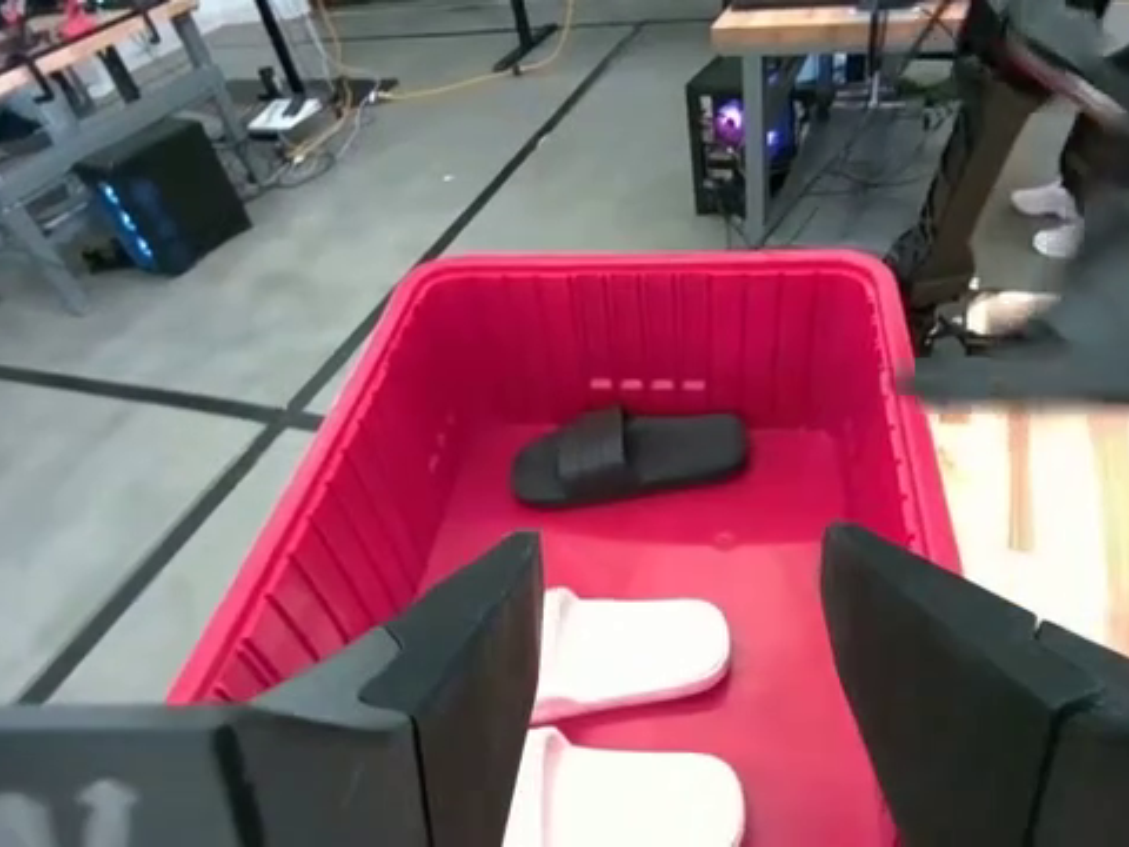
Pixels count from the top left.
> Should a rope on the white shoe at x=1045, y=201 be pulled rightwards to centre it in the frame?
no
> Would pushing the white shoe toward the pink slide at x=600, y=798 send it rightward in this image?
no
> If the picture were mirrored top-to-bottom, would the white shoe then sit nearer the bottom edge than the pink slide at x=600, y=798?
yes
> Towing the white shoe and the black slide at x=617, y=457 away from the lens together, is the black slide at x=617, y=457 the trailing one?
yes
> Applying a synthetic depth-of-field filter focused right near the lens, which would lose less detail, the white shoe or the pink slide at x=600, y=798?
the pink slide
